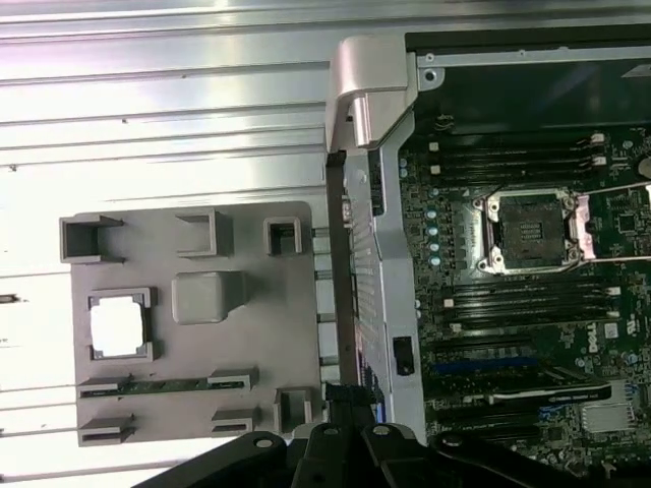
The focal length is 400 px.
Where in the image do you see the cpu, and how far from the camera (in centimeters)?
(117,327), 34.4 centimeters

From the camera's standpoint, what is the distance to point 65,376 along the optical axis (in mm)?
361

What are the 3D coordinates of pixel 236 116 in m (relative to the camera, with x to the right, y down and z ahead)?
(-0.082, -0.125, 0.376)

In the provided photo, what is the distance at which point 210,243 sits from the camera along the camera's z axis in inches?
14.28

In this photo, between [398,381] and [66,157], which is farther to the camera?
[66,157]

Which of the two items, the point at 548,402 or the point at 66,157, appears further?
the point at 66,157

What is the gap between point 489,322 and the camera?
0.357 meters

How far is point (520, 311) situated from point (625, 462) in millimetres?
166

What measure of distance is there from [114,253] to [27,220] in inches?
3.50

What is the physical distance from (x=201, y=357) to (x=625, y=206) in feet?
1.344

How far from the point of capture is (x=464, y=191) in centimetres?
36.3

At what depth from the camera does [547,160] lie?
1.193 ft

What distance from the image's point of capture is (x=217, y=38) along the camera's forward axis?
1.242 ft

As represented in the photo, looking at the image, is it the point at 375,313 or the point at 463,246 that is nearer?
the point at 375,313

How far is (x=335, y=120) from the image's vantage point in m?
0.248

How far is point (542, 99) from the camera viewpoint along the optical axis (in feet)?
0.942

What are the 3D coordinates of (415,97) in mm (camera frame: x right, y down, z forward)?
(49, -81, 213)

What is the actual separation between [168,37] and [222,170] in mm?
138
